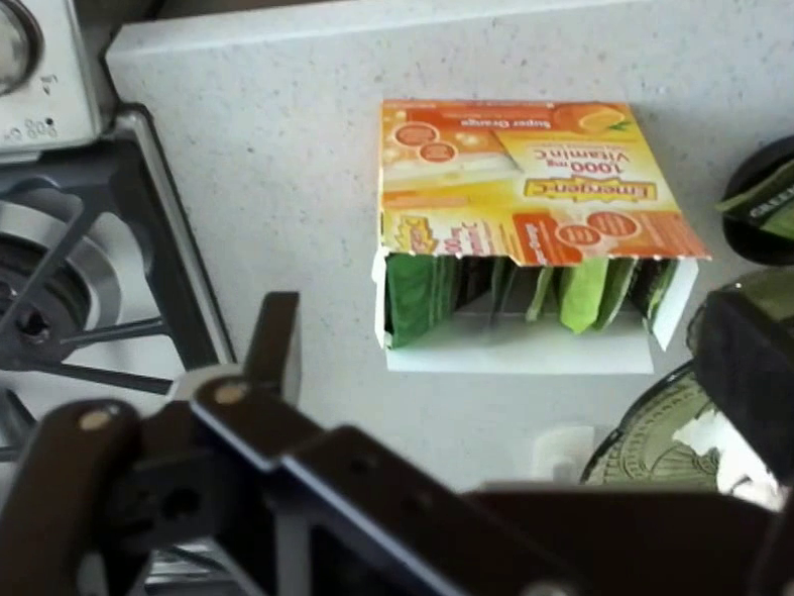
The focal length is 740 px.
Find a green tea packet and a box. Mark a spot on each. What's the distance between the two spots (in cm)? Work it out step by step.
Green tea packet: at (581, 288), depth ≈ 34.5 cm
Box: at (524, 182), depth ≈ 35.1 cm
Gap in the image plane ≈ 5.6 cm
Depth gap = 35.1 - 34.5 = 0.6 cm
Distance = sqrt(gap in the image plane^2 + depth gap^2) = sqrt(5.6^2 + 0.6^2) = 5.6 cm
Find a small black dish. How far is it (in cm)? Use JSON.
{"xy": [766, 247], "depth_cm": 45.4}
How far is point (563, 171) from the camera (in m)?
0.358
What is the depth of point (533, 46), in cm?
39.1
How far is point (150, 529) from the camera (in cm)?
11.4
